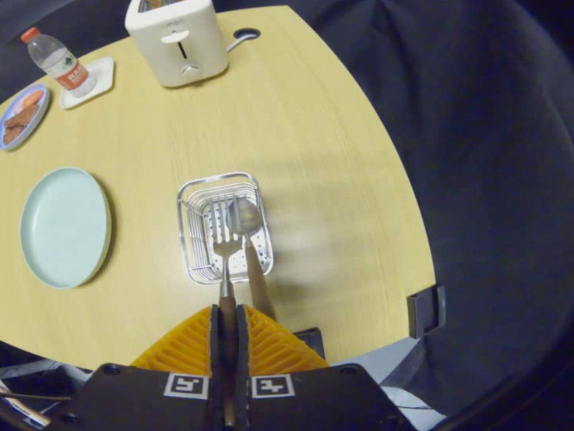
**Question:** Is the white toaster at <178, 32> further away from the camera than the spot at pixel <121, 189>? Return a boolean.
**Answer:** false

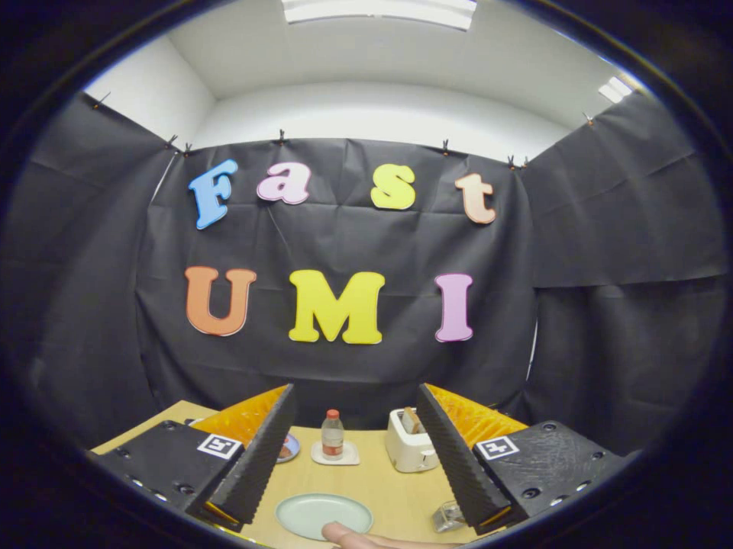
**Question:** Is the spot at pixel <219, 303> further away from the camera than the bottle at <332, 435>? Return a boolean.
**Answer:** true

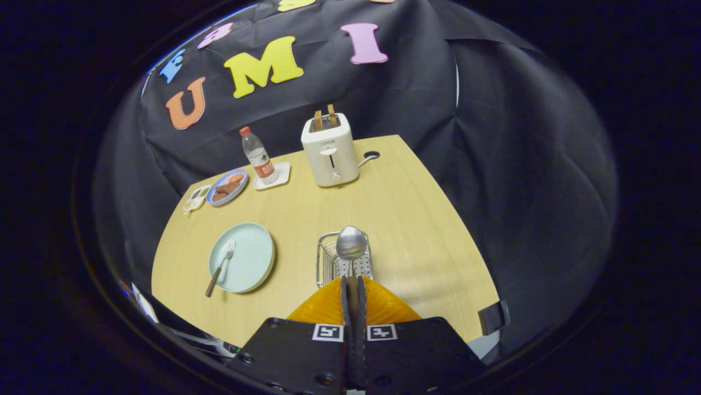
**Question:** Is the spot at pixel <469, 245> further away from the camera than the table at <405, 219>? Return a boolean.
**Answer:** false

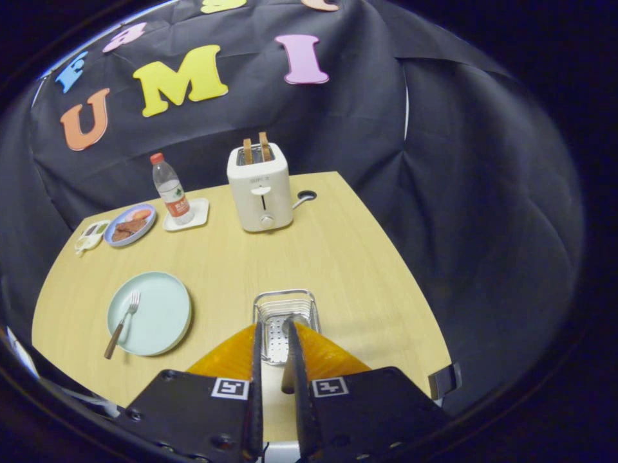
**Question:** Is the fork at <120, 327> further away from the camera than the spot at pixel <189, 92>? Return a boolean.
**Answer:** false

